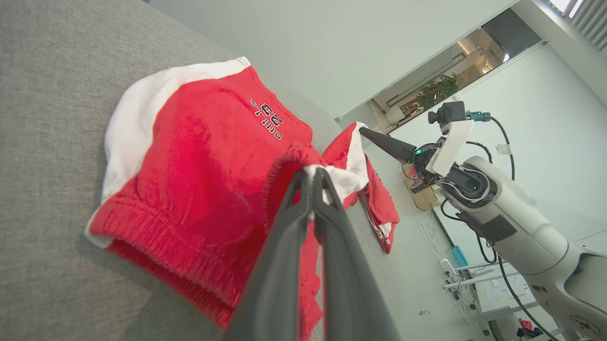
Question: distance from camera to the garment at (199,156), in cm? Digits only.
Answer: 17.2

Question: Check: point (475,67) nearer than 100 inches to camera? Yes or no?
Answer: No

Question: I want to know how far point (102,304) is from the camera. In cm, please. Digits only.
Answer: 9.9

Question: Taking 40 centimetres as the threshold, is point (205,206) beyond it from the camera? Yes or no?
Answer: No

